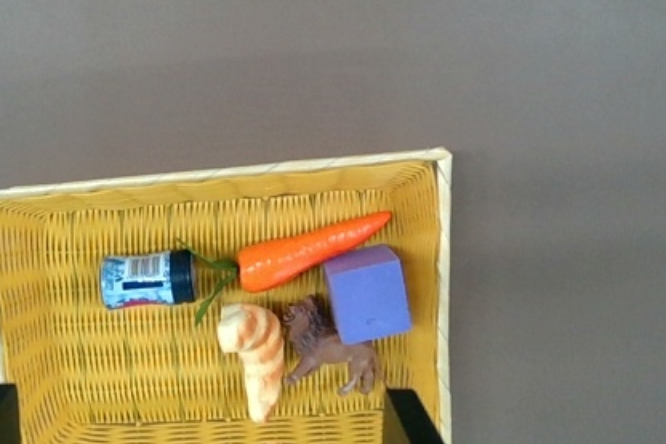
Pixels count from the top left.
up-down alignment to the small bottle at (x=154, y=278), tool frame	68 millimetres down.
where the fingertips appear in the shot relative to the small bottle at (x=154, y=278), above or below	Below.
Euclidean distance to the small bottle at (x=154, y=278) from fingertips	366 millimetres.
